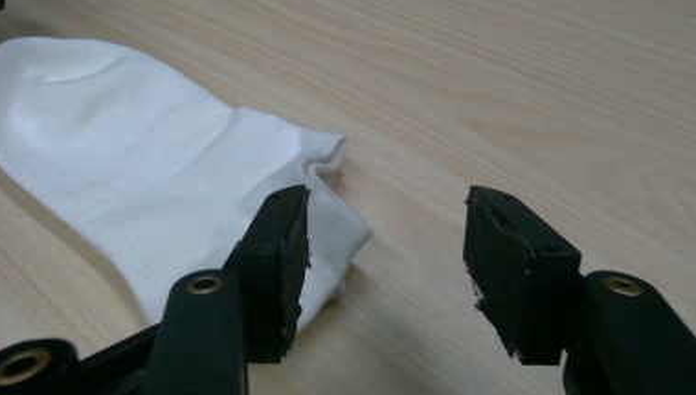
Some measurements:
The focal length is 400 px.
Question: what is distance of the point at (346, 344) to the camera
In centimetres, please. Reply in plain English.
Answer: 12.9 centimeters.

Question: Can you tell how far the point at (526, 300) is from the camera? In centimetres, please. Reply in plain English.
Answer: Roughly 7.0 centimeters.

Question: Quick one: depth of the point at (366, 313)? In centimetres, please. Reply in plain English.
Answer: The depth is 13.4 centimeters.

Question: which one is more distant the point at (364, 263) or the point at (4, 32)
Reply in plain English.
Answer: The point at (4, 32) is deeper.

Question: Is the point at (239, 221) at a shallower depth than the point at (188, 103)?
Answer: yes

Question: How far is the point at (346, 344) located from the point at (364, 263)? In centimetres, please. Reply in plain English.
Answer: About 2.9 centimeters apart.

